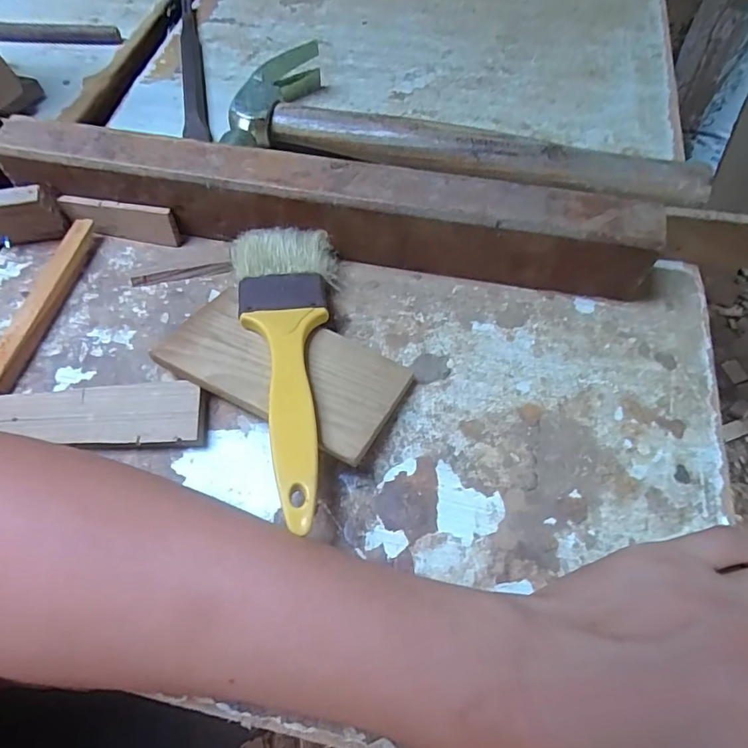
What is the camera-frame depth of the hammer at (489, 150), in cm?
34.4
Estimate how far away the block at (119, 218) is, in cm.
30.2
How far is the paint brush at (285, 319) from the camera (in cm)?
24.2
